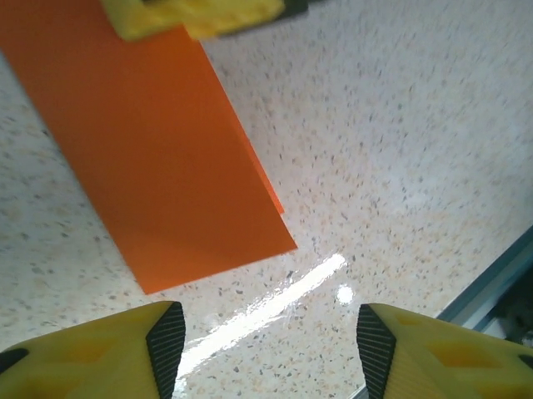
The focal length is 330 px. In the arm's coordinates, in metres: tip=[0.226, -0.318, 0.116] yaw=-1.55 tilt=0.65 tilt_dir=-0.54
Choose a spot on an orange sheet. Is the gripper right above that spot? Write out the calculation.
Orange sheet: pixel (141, 120)
Where the gripper would land: (205, 269)
Offset right in the picture ≈ -0.037 m
Offset up in the picture ≈ 0.070 m
Picture right, in the arm's axes = (cos(yaw), sin(yaw)) = (cos(-1.55), sin(-1.55)) = (0.021, -1.000)
Picture up, in the arm's axes = (-sin(yaw), cos(yaw)) = (1.000, 0.021)
Move = offset right * picture right + offset up * picture up = -0.037 * (0.021, -1.000) + 0.070 * (1.000, 0.021) = (0.069, 0.038) m
Target = tip + move = (0.226, -0.318) + (0.069, 0.038) = (0.295, -0.280) m
Distance to move = sqrt(0.069^2 + 0.038^2) = 0.079 m
Lined up (within 0.02 m)? 0.079 >= 0.02, so no
